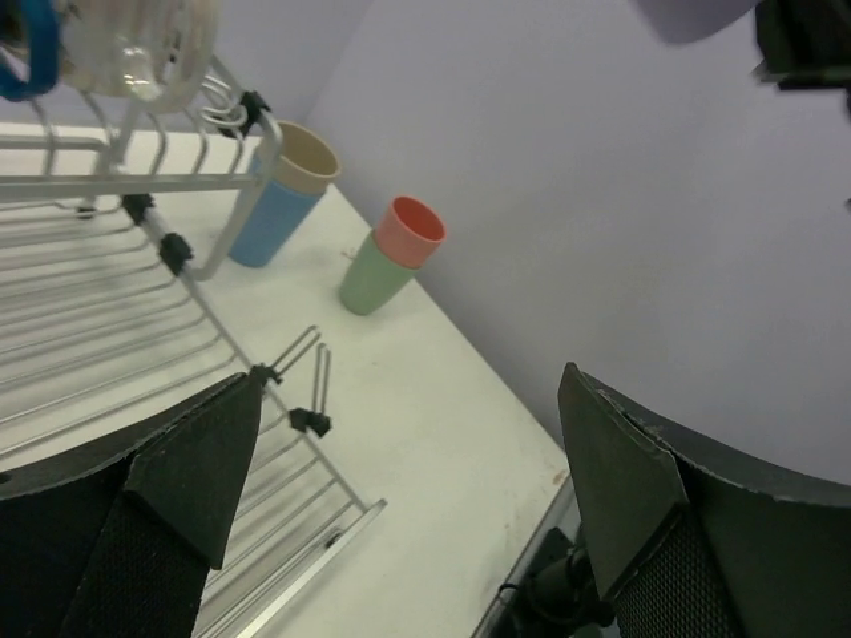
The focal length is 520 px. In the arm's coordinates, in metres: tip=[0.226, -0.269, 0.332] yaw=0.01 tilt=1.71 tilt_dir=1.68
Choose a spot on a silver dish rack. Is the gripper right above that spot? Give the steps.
Silver dish rack: at (113, 335)
Where the gripper would land: below the picture
Offset right in the picture ≈ -0.127 m
Offset up in the picture ≈ 0.255 m
Picture right, in the arm's axes = (cos(yaw), sin(yaw)) = (cos(0.01), sin(0.01)) = (1.000, 0.010)
Picture up, in the arm's axes = (-sin(yaw), cos(yaw)) = (-0.010, 1.000)
Move = offset right × picture right + offset up × picture up = -0.127 × (1.000, 0.010) + 0.255 × (-0.010, 1.000) = (-0.130, 0.254) m
Goal = tip + move = (0.226, -0.269) + (-0.130, 0.254) = (0.096, -0.015) m
Distance to move = √((-0.130)² + 0.254²) = 0.285 m
Lined up (within 0.02 m)? 0.285 ≥ 0.02, so no
